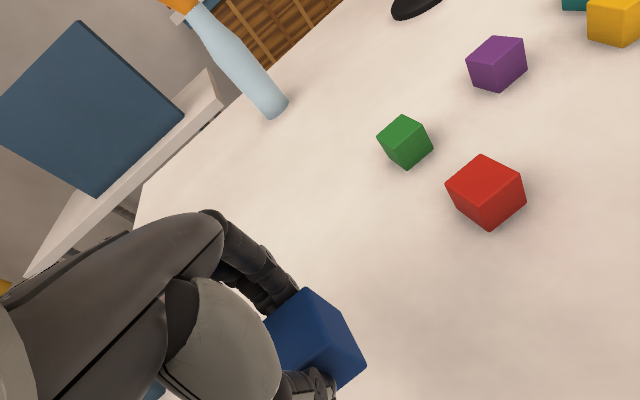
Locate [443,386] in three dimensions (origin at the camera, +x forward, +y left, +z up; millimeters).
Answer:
(177, -72, -108)

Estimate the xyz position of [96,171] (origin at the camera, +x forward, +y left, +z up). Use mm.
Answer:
(1096, 803, 102)

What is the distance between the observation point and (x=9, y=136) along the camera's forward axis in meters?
0.958

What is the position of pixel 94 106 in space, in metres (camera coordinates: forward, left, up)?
(0.996, 0.736, 0.305)

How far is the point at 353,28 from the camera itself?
0.601m

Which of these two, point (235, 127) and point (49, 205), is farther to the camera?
point (49, 205)

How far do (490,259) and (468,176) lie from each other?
57mm

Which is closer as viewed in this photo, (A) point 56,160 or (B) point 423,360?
(B) point 423,360

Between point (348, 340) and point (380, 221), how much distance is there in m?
0.148

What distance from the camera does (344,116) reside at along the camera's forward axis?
1.384 ft

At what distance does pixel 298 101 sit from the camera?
0.544 m

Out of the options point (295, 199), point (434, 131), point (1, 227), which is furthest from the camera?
point (1, 227)

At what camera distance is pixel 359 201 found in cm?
30.7

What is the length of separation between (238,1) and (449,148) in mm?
1854

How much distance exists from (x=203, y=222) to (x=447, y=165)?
0.231m

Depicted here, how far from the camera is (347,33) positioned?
60.4 centimetres

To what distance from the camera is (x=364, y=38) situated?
1.775 ft

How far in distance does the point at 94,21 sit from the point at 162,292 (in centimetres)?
286.2

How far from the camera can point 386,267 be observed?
24.5 centimetres

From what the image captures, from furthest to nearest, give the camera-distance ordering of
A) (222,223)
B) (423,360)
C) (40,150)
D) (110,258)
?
(40,150), (423,360), (222,223), (110,258)

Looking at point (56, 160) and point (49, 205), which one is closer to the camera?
point (56, 160)

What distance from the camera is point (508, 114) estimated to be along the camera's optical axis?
26.5 centimetres

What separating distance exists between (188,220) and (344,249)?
0.200 metres
